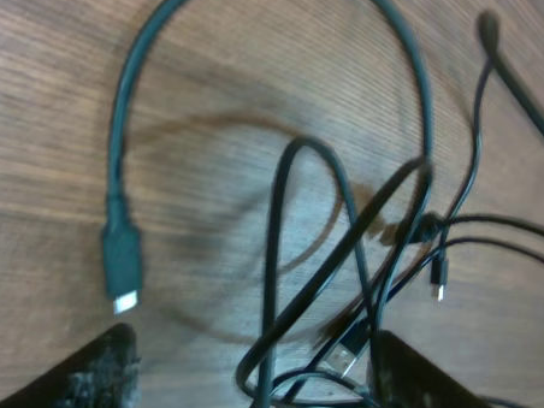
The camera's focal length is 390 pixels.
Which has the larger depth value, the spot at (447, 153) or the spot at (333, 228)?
the spot at (447, 153)
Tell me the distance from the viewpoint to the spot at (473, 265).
26.4 centimetres
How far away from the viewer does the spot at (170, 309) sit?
14.9 centimetres
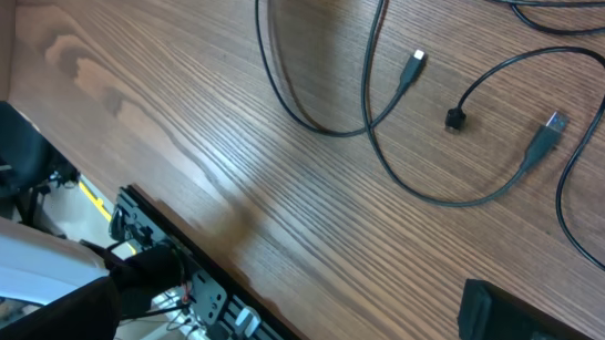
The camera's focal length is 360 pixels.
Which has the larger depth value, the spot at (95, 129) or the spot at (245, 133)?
the spot at (95, 129)
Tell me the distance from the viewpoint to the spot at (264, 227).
44.5 centimetres
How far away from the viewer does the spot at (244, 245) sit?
46.5 centimetres
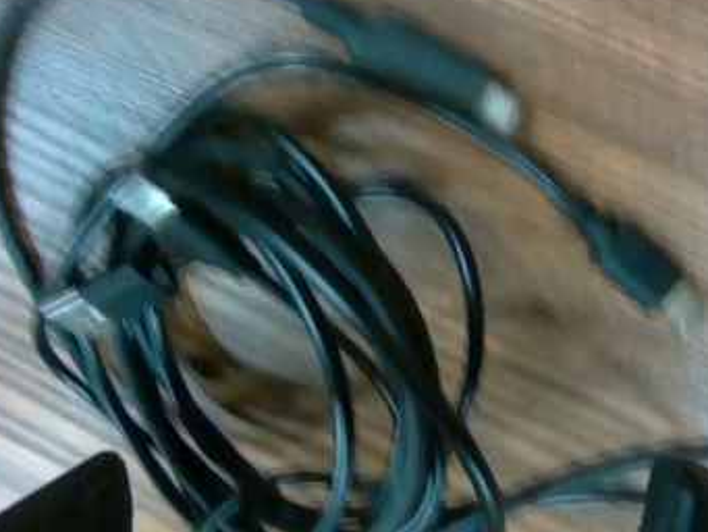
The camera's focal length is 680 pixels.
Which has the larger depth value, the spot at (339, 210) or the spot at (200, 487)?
the spot at (200, 487)
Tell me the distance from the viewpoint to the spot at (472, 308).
14.0 centimetres
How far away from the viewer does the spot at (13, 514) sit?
7.5 centimetres
